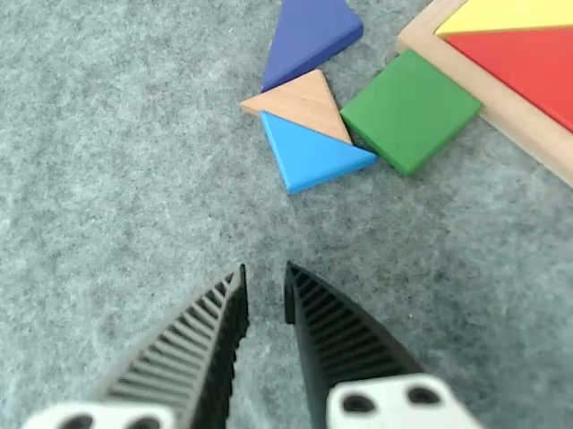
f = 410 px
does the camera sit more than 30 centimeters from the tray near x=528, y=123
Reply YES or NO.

NO

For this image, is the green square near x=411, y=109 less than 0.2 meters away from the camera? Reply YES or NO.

YES

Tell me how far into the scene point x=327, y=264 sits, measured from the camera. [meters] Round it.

0.15

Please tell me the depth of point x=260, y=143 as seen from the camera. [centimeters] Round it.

16

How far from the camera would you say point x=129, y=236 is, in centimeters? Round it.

16

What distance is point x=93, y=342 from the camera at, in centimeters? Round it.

15

